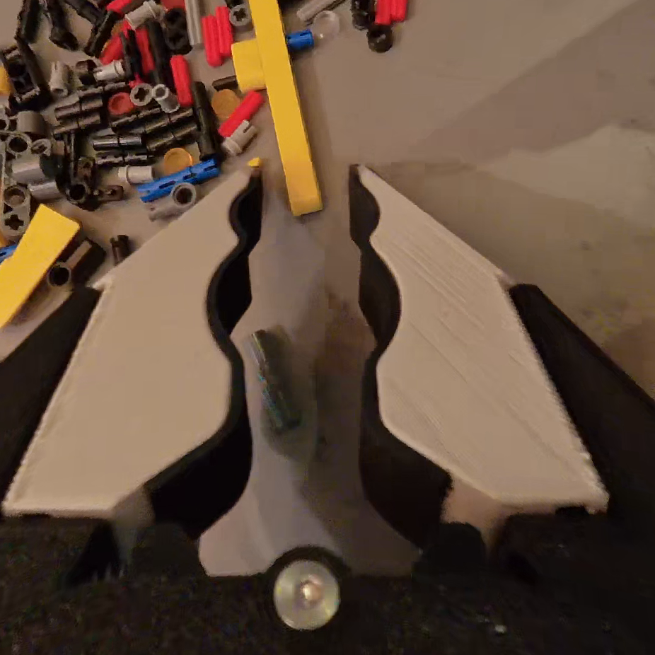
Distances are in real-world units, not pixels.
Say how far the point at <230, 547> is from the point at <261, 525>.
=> 0.9 centimeters
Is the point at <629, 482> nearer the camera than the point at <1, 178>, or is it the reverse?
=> the point at <629, 482>
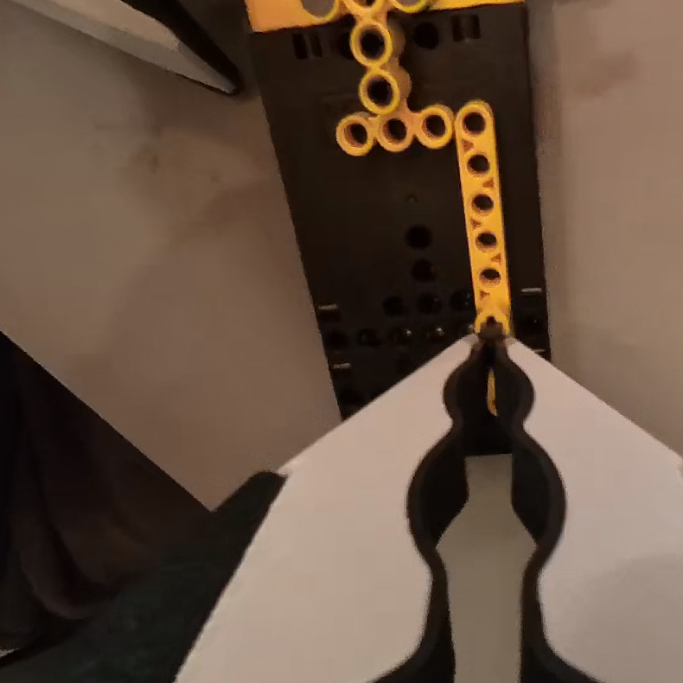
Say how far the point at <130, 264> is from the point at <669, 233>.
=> 14.9 centimeters
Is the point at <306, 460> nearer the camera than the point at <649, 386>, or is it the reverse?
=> the point at <306, 460>
